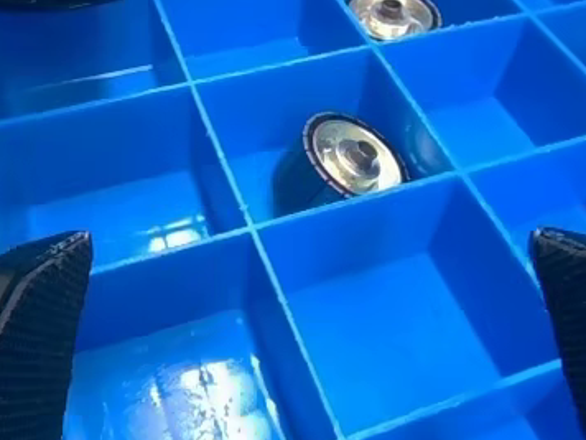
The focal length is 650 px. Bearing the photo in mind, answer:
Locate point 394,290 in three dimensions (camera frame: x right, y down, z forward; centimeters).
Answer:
(2.8, 2.0, 18.7)

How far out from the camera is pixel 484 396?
0.14m

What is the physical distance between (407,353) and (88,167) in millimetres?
103

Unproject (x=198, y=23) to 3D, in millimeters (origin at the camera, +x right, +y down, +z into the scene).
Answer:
(-33, -69, 221)

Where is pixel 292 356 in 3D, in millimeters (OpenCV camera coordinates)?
(0, 30, 147)

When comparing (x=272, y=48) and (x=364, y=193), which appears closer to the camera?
(x=364, y=193)

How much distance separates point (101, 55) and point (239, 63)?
0.05m

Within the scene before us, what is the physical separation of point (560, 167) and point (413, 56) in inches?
2.13

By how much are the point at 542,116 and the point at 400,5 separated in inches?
2.33

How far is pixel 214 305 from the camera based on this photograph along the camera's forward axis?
17.2 centimetres

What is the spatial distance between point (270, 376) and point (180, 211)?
57mm

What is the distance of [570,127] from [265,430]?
0.428 ft

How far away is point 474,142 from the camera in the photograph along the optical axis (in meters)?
0.22

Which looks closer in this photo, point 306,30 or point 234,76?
point 234,76

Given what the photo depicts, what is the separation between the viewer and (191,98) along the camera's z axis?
17.7 cm

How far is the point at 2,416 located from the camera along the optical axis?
0.224ft

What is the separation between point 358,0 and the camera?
219 mm

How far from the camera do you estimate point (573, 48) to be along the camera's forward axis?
22.6 cm

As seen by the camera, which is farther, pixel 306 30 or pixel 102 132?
pixel 306 30

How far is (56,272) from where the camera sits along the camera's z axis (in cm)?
8.6

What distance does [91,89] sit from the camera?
0.21 meters
